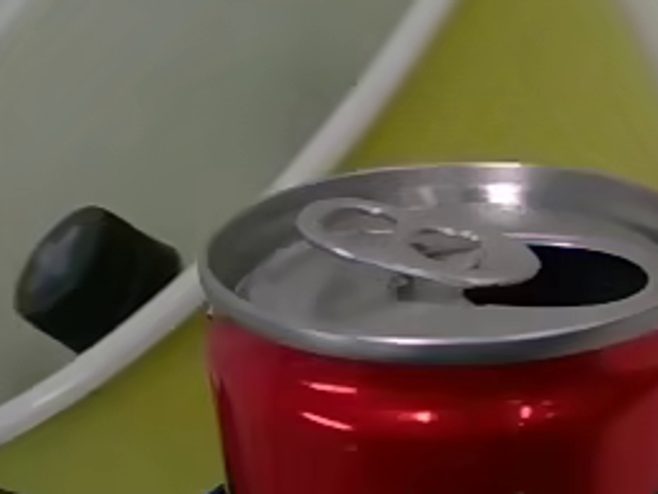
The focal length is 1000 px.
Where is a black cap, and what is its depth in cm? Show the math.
Position in the image: (84, 277)
Edges: (39, 326), (136, 229)
Size in the image = sqrt((136 - 39)^2 + (326 - 229)^2) = 137 px
Physical size: about 3.0 cm
Distance from the camera = focal length * physical size / size in the image = 1000 * 3.0 / 137 = 21.9 cm
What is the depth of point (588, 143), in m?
0.20
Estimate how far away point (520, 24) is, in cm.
17.7
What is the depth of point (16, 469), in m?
0.18
